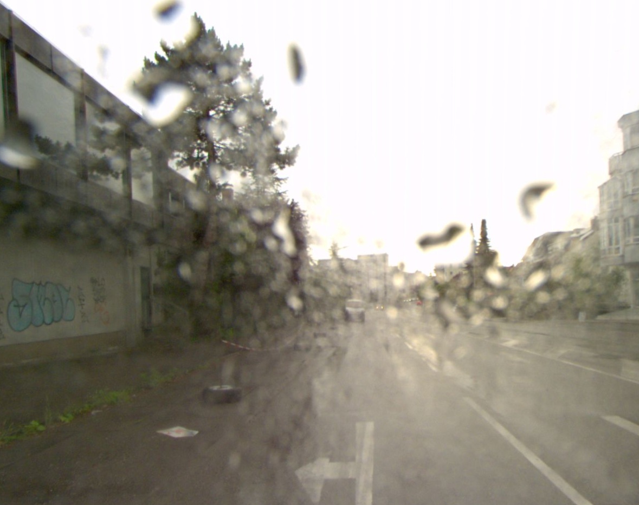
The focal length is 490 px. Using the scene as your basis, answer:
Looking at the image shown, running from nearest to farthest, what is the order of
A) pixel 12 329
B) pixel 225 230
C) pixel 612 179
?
1. pixel 12 329
2. pixel 225 230
3. pixel 612 179

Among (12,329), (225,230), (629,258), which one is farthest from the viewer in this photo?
(629,258)

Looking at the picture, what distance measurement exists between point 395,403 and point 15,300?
31.5 ft

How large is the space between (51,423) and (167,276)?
14.0 m

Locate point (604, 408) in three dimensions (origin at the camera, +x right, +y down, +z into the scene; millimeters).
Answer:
(4320, 2348, 6871)

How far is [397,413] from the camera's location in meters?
7.24

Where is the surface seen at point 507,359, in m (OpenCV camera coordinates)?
(5.18, 2.93, 12.87)

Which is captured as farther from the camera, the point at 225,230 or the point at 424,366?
the point at 225,230

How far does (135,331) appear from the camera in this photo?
58.3ft

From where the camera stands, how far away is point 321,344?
2011 cm

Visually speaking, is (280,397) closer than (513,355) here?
Yes

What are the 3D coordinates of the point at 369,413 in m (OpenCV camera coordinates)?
(0.80, 2.48, 7.32)

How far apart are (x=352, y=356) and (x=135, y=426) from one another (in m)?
9.11

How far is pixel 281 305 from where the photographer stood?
33840 millimetres

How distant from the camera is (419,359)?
45.8 ft

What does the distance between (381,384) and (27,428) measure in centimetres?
607

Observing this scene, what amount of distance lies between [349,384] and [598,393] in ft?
15.6

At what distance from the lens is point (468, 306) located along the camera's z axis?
6365cm

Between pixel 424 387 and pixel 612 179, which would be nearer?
pixel 424 387

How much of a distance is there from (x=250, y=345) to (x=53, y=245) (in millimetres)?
7781

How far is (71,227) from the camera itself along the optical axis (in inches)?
523

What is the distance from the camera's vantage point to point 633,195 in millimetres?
28633

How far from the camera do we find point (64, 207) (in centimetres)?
1249
